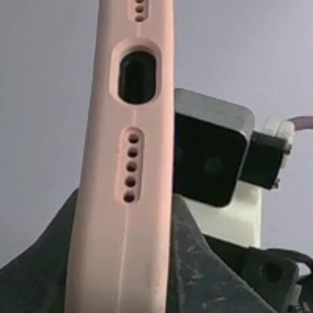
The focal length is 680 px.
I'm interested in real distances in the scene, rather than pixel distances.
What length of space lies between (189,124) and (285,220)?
612mm

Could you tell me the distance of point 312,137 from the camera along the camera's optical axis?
865 millimetres

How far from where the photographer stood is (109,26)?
11.3cm

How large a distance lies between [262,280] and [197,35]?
611 millimetres

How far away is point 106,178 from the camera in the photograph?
0.096 meters

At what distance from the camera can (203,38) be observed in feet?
2.770

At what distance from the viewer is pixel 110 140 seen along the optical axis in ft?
0.328

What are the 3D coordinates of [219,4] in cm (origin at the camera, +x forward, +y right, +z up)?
(84.2, 7.9, 19.1)

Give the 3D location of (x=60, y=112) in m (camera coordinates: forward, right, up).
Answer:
(0.845, -0.119, 0.055)

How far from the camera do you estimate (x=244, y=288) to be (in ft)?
0.304

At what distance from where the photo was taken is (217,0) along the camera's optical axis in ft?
2.762

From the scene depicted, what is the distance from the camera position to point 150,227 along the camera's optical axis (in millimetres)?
92

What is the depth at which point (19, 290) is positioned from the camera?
9.1 cm

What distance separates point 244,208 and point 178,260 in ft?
0.667

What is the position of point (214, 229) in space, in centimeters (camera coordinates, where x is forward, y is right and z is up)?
(30.0, 2.6, -3.1)
